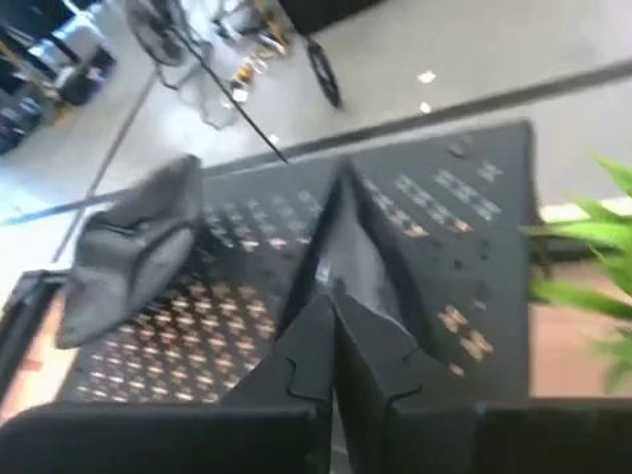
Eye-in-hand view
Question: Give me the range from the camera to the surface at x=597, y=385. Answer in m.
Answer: ~0.23 m.

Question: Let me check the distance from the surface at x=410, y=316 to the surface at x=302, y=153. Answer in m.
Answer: ~1.69 m.

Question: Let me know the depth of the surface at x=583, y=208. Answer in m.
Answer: ~0.17 m.

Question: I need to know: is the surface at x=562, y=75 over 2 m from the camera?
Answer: No.

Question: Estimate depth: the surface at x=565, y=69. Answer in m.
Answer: ~1.36 m.

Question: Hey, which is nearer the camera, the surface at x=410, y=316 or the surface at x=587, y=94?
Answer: The surface at x=410, y=316.

